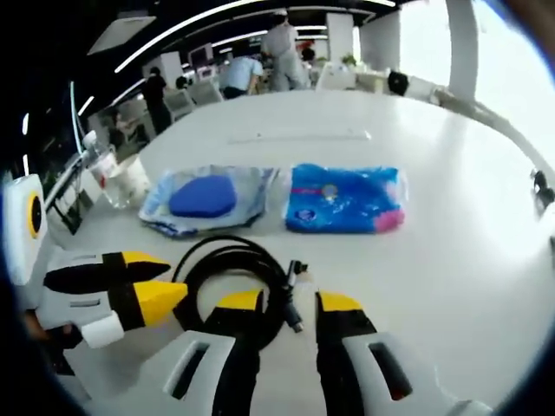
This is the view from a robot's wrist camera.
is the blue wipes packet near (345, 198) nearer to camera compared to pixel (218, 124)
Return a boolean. true
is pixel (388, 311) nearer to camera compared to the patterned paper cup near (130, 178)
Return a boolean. true
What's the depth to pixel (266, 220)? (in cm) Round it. 21cm
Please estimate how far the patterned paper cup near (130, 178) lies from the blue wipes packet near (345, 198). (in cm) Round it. 32cm
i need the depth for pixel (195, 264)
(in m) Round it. 0.16m
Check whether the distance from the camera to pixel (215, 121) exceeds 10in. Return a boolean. true
